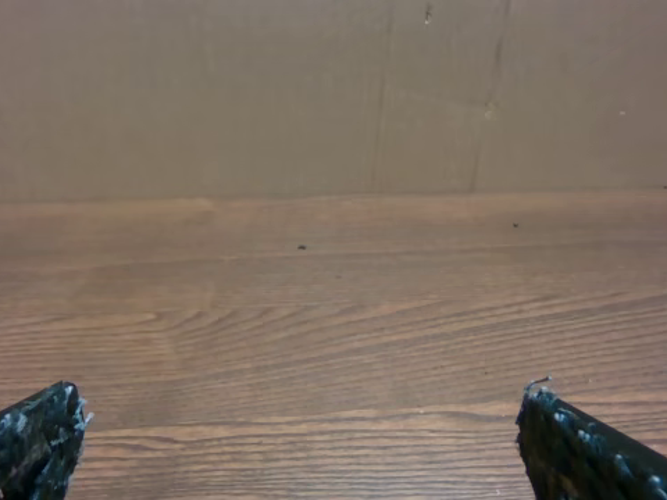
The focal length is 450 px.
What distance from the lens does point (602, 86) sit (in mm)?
614

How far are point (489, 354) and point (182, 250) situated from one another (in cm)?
31.9

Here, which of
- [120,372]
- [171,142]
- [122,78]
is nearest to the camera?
[120,372]

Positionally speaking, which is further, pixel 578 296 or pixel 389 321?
pixel 578 296

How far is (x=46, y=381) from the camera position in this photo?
0.31m

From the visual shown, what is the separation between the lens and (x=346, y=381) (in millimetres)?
329

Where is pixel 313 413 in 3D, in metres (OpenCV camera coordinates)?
(-0.014, 0.110, 0.302)

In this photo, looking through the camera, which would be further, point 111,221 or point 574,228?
point 574,228

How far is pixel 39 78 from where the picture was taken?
0.51 m

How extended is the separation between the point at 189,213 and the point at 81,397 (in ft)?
0.97

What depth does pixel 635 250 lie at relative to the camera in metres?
0.52

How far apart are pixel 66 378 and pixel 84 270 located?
154 mm

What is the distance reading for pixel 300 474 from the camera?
0.26 m

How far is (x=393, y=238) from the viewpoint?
20.61 inches

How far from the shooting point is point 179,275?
1.429 feet

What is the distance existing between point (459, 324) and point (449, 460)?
136mm

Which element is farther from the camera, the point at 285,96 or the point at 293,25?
the point at 285,96

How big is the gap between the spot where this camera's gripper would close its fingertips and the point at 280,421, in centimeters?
21.7

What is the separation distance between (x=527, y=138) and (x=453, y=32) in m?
0.18

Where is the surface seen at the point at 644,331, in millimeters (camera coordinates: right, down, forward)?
(263, 69, 395)

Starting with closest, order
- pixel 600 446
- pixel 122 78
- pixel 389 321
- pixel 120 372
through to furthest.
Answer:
pixel 600 446, pixel 120 372, pixel 389 321, pixel 122 78

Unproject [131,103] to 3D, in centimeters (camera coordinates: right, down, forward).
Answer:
(-24.6, -17.8, 53.4)

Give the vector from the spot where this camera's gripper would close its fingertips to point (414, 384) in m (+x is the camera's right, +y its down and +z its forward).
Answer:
(0.065, 0.063, 0.235)

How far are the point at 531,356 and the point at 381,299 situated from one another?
0.429ft

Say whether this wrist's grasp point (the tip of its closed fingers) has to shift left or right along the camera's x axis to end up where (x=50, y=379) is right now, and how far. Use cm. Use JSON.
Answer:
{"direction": "left", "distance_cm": 19.8}

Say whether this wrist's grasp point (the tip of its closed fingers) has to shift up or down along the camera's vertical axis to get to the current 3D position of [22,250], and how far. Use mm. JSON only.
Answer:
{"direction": "up", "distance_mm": 33}

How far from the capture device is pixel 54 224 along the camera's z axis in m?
0.52
